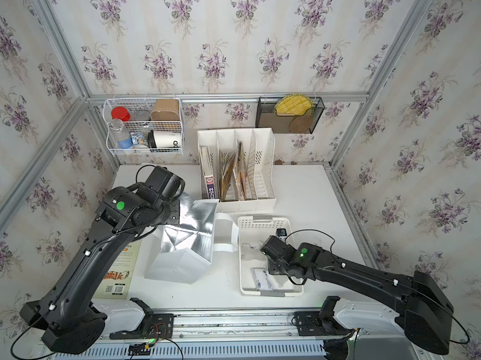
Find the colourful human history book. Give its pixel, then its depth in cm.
(241, 181), 91.2 cm
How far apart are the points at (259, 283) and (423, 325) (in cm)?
46.1
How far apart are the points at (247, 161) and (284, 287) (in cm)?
58.2
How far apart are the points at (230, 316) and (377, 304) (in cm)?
44.3
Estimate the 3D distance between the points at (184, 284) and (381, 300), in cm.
59.4
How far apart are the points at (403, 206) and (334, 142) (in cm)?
45.3
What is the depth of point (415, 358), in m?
0.704
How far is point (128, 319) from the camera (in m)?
0.581
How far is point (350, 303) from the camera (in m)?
0.617
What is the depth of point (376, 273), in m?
0.477
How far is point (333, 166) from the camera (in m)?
1.261
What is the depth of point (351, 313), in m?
0.604
